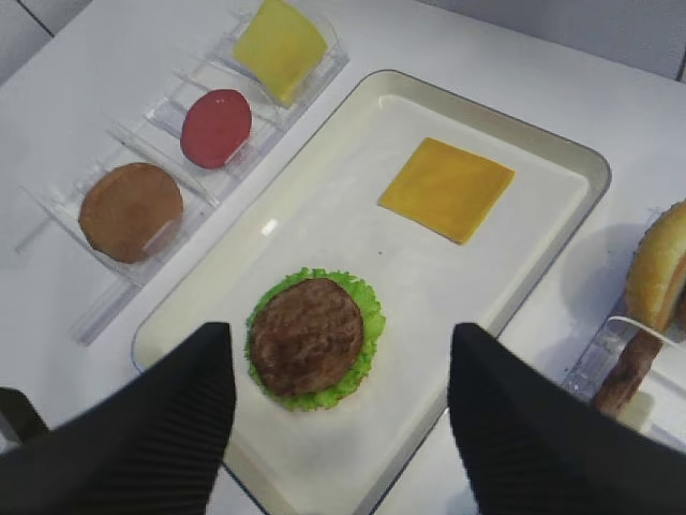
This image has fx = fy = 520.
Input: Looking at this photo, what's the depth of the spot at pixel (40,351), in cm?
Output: 52cm
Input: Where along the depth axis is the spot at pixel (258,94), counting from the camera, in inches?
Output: 24in
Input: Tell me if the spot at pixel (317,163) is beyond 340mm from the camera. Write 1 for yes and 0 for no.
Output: 1
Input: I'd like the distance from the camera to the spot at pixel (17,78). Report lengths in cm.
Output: 76cm
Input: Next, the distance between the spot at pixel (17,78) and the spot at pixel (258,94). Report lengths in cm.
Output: 41cm
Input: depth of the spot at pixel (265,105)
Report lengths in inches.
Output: 23in
